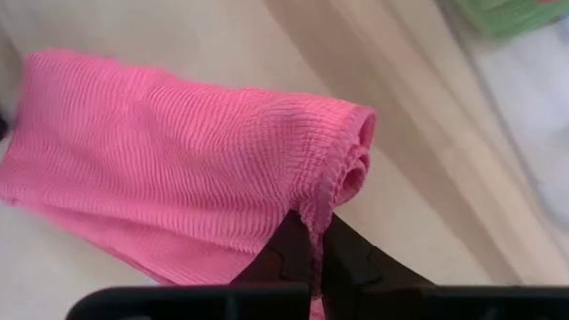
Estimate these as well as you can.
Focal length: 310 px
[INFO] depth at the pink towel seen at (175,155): 12.6 cm
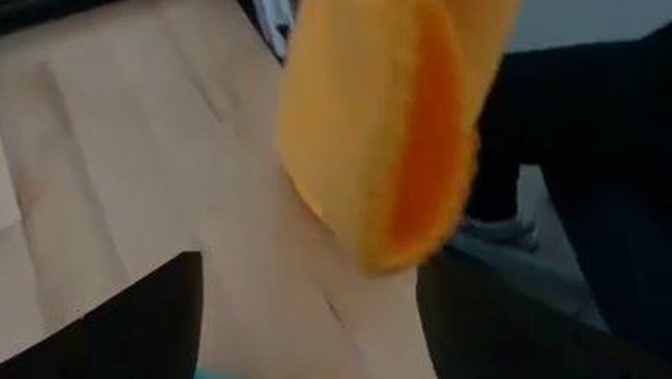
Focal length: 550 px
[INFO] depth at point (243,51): 39.7 cm
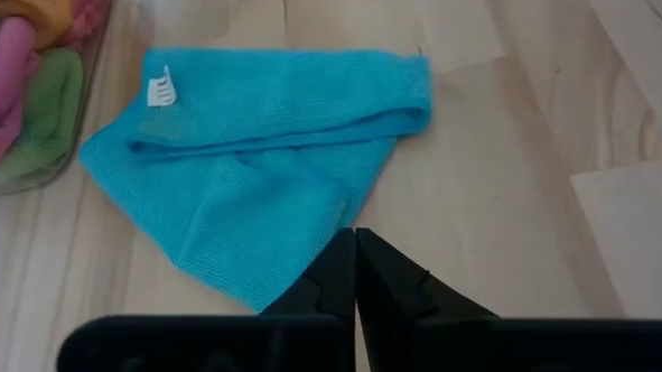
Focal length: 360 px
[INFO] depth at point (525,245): 17.2 cm
